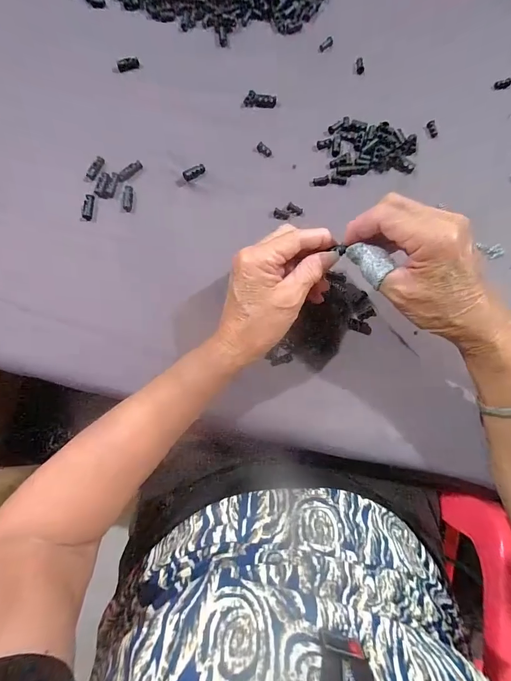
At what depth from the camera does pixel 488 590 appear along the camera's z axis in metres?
0.33

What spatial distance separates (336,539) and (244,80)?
1.593ft

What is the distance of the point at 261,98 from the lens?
37.6cm

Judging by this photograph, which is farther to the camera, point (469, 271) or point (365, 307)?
point (365, 307)

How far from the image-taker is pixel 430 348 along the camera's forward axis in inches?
12.74

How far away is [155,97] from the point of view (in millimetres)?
387

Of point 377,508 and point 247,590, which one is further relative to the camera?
point 377,508

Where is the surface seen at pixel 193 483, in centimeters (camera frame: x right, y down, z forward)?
(-6.8, 15.8, 37.3)

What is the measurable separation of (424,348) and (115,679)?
0.33m

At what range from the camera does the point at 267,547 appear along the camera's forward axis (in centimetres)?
27.6

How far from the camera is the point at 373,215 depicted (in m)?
0.24

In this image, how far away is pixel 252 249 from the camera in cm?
25.9

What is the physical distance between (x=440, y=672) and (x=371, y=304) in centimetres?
26.9

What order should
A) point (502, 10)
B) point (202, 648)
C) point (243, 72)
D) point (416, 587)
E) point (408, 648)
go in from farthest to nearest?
point (502, 10) > point (243, 72) > point (416, 587) > point (408, 648) > point (202, 648)

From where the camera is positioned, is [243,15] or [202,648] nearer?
[202,648]

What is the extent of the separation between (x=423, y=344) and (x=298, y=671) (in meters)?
0.27

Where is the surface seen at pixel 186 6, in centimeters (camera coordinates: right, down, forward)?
(-8.1, -39.2, 39.8)

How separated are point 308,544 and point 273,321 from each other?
0.18 metres

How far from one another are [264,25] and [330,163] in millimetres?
195

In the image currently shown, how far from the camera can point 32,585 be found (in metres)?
0.21

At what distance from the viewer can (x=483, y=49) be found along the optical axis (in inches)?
18.41

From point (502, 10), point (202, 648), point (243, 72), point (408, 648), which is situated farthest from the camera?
point (502, 10)

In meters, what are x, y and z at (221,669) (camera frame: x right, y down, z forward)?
(-0.018, 0.174, 0.179)
